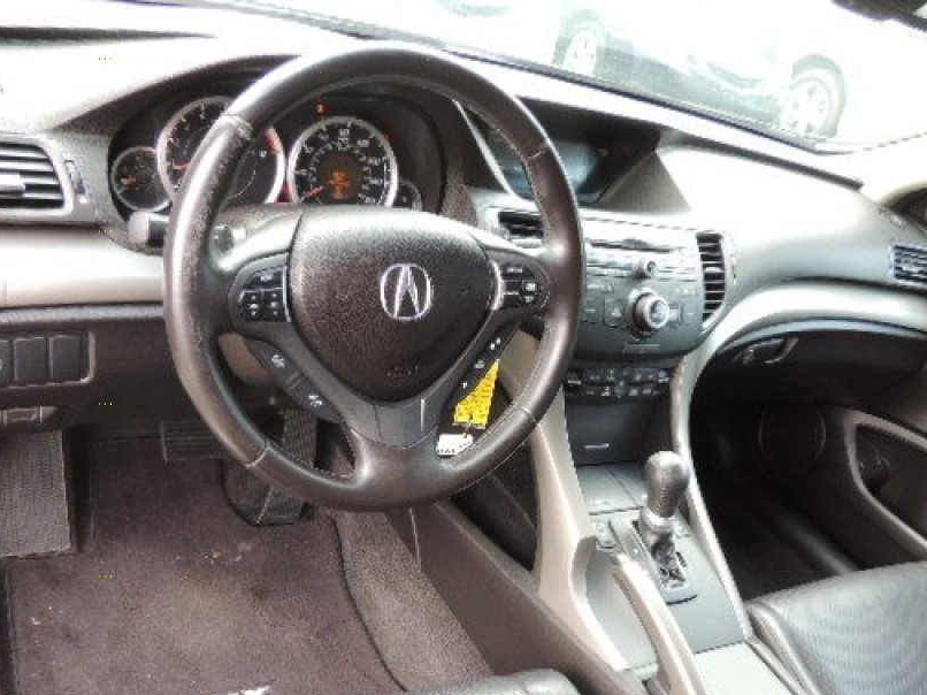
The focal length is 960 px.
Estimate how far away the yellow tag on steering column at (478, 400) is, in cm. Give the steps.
Endpoints: (496, 360), (482, 431)
Actual size ≈ 10.8 cm
Apparent size = √((496 − 482)² + (431 − 360)²) = 72 px
Depth = focal length × actual size ÷ apparent size = 960 × 10.8 ÷ 72 = 144.0 cm
